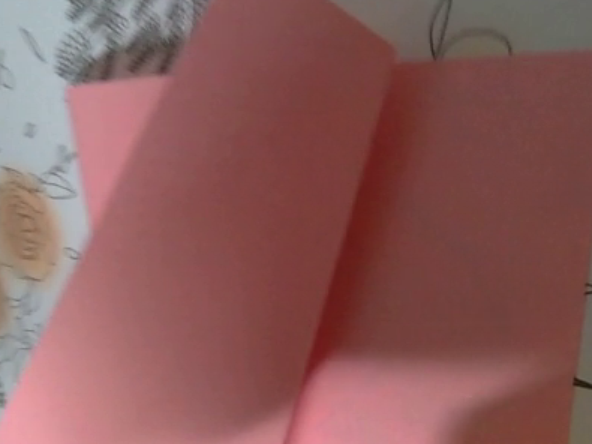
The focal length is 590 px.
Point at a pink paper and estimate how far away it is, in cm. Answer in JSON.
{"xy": [438, 390], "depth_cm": 9.4}
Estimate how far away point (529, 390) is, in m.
0.09
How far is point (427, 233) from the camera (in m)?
0.09
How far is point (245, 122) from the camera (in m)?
0.09
